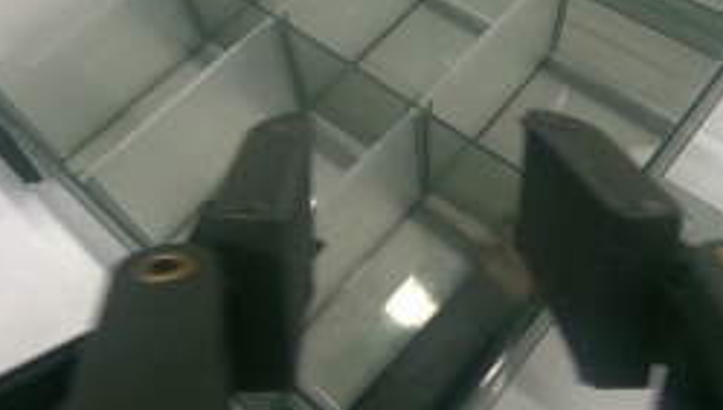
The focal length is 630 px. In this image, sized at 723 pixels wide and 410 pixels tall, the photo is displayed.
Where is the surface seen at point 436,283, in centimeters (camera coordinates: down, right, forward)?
(2.1, 2.0, 16.8)

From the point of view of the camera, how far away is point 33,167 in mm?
189

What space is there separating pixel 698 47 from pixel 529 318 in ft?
0.303

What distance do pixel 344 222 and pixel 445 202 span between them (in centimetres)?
3.9

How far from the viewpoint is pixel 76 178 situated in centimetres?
14.4

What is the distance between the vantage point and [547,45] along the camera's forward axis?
188 millimetres

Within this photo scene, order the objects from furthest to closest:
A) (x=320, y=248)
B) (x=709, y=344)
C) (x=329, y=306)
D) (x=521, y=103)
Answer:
(x=521, y=103)
(x=329, y=306)
(x=320, y=248)
(x=709, y=344)

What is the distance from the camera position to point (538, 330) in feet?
0.398

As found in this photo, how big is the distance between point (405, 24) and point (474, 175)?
8.1cm

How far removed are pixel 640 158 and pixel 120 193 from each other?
14.0cm

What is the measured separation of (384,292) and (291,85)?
65mm

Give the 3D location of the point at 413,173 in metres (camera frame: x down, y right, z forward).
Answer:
(-0.008, 0.014, 0.165)

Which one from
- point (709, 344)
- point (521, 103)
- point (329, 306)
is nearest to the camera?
point (709, 344)

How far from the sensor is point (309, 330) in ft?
0.546

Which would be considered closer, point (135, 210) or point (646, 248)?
point (646, 248)

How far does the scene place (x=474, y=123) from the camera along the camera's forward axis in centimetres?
17.9

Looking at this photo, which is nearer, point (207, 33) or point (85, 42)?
point (85, 42)

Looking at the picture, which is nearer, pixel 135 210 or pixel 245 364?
pixel 245 364

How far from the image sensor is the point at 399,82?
20.0cm

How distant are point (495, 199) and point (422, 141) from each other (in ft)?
0.074

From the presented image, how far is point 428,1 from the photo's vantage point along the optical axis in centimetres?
21.2

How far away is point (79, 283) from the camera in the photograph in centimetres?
18.0

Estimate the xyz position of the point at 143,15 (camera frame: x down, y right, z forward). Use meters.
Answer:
(-0.057, -0.066, 0.189)
